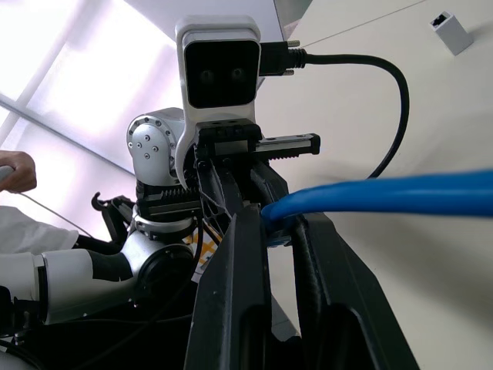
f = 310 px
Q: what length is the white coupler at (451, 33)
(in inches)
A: Around 1.5in, longest side.
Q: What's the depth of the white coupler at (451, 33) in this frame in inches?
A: Around 10.5in.
